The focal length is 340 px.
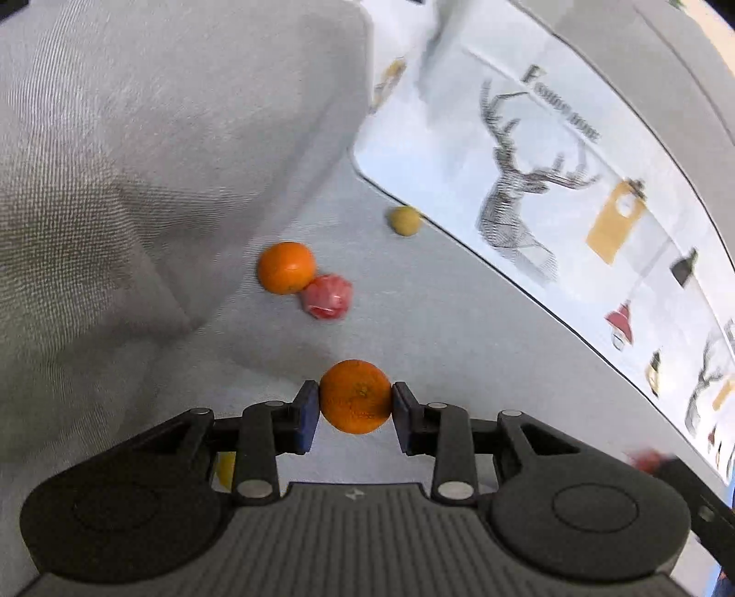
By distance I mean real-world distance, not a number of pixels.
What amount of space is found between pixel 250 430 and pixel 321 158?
0.203 metres

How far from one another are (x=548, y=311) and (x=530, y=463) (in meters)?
0.332

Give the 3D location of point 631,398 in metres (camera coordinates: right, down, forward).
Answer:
(0.386, 0.129, 0.354)

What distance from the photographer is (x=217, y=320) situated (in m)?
0.208

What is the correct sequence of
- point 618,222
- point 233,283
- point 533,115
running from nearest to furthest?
point 233,283, point 533,115, point 618,222

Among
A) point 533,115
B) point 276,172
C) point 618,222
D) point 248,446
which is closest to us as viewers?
point 248,446

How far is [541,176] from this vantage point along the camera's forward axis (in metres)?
0.350

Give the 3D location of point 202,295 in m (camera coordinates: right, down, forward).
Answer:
(-0.087, -0.007, 0.177)

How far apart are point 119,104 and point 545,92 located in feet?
1.362

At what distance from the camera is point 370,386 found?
0.473 ft

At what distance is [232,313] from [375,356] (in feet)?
0.339

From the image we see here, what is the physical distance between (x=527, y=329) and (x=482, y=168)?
189 millimetres

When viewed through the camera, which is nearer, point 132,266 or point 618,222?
point 132,266

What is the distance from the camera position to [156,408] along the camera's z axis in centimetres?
16.7

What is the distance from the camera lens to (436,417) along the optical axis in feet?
0.346

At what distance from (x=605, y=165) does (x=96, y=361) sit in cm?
51.2

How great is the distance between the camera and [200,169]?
4.40 inches

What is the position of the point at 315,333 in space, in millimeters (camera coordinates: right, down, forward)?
(-29, 18, 231)

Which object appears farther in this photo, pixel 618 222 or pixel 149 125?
pixel 618 222

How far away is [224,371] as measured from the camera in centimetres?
19.8

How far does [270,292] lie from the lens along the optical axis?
22.5 centimetres

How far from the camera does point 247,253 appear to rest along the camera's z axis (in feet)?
0.703

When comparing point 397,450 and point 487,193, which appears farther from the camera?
point 487,193
